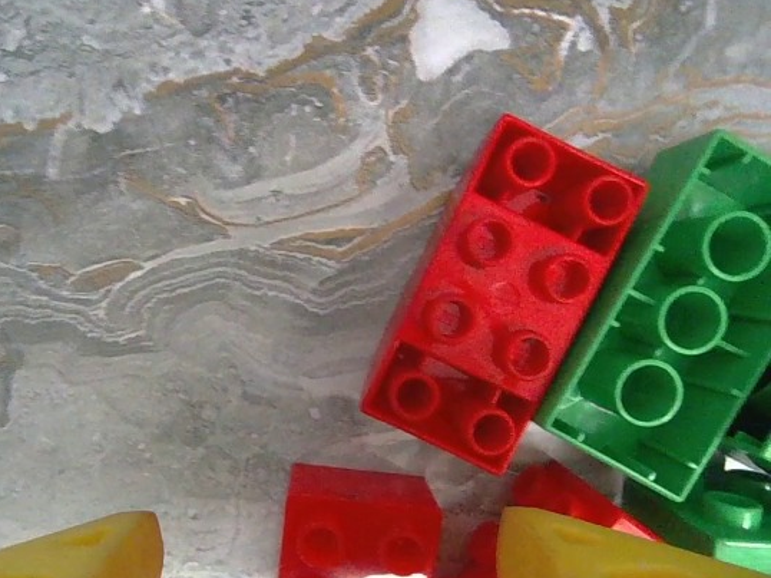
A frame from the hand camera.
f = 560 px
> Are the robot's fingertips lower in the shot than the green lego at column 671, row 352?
Yes.
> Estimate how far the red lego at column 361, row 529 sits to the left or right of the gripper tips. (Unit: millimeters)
That's 7mm right.
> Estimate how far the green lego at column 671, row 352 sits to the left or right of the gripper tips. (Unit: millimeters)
That's 71mm right.
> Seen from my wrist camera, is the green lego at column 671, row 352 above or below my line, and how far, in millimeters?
Target offset 18mm up.
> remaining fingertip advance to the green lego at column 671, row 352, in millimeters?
That'd be 34mm.
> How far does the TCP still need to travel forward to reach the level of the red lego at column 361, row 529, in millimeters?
It's 15mm.
